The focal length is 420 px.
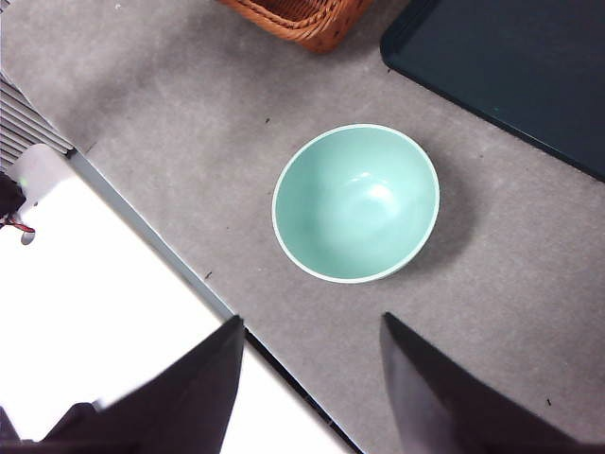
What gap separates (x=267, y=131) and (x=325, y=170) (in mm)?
91

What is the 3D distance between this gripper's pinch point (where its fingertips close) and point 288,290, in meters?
0.23

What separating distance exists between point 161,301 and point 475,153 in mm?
298

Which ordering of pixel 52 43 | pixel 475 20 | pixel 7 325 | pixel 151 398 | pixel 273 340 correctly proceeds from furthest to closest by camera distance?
pixel 52 43
pixel 7 325
pixel 475 20
pixel 273 340
pixel 151 398

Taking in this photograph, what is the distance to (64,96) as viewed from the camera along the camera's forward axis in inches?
20.56

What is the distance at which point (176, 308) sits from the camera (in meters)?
0.38

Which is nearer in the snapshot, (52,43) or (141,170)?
(141,170)

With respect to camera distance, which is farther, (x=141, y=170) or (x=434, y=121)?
(x=141, y=170)

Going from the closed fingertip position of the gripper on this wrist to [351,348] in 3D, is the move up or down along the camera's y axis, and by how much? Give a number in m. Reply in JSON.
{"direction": "down", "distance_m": 0.063}

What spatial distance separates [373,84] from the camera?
39.1 cm

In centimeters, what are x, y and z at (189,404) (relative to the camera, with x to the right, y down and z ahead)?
(-2.3, 3.4, 8.2)

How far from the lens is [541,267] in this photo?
0.30 metres

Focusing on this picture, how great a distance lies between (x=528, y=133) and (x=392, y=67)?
13.3cm

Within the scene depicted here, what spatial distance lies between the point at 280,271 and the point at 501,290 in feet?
0.56

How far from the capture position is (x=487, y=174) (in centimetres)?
33.3

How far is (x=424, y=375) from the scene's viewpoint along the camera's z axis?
8.6 cm

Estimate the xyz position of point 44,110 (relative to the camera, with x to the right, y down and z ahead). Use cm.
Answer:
(-32.5, -14.2, 52.5)

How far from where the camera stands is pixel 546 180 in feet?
1.04

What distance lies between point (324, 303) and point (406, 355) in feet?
0.81

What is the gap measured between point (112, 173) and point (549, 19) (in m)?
0.44

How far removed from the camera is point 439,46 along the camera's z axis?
0.38 metres

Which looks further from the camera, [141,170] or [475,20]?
[141,170]

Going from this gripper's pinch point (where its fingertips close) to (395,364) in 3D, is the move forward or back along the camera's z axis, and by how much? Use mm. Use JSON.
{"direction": "back", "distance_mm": 20}

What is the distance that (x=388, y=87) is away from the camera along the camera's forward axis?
1.265 feet

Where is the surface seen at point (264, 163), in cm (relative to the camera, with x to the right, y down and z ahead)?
(-4.3, -5.9, 40.1)

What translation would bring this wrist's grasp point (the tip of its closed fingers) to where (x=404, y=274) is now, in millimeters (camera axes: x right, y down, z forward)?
(71, 8, 205)

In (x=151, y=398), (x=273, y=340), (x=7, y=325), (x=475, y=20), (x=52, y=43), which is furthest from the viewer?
(x=52, y=43)
